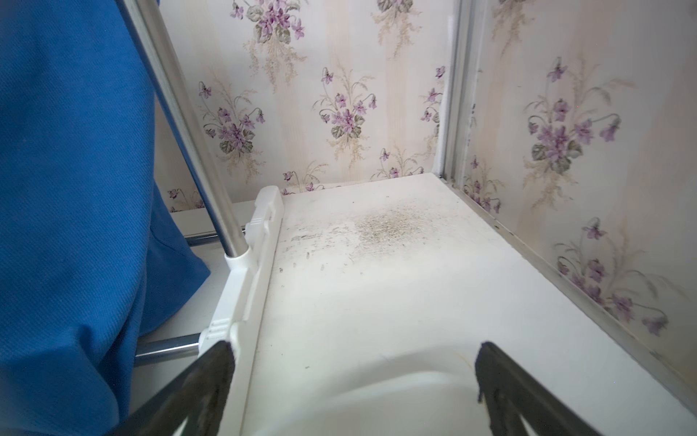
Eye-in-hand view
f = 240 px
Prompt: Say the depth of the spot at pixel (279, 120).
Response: 0.482 m

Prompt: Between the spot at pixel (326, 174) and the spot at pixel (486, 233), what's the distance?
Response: 0.332 m

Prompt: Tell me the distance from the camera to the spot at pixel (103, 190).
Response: 0.195 m

